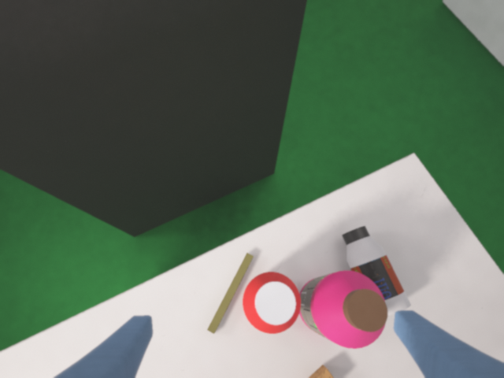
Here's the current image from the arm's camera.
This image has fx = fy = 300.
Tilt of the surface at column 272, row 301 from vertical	90°
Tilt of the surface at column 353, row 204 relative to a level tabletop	0°
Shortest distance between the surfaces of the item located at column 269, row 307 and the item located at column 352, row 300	0.4 inches
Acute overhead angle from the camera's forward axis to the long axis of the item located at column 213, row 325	27°
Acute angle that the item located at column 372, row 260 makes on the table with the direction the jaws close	71°
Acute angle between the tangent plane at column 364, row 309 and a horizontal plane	0°
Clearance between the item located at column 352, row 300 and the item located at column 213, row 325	2.7 inches
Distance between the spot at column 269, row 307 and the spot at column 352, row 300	2.5 inches
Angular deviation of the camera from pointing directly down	20°
